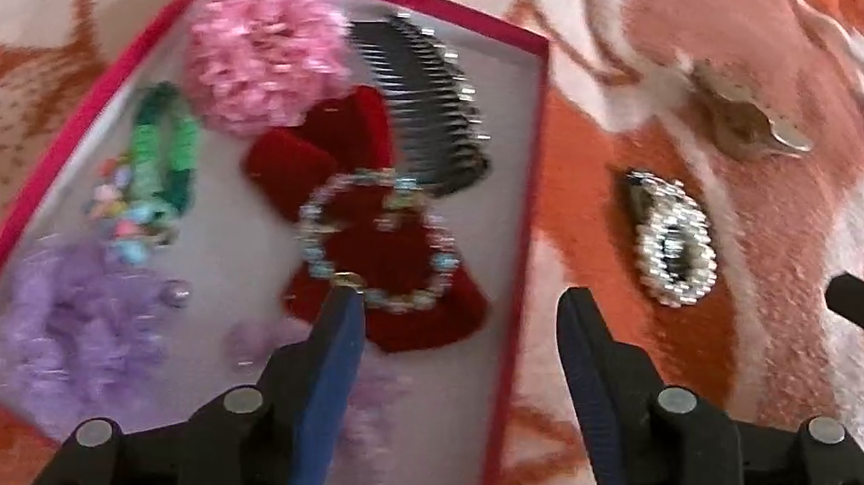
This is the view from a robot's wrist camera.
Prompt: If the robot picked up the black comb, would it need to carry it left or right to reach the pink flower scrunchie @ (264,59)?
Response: left

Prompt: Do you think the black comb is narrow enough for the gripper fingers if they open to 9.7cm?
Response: Yes.

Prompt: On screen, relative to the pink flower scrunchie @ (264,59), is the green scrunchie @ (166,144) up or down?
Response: down

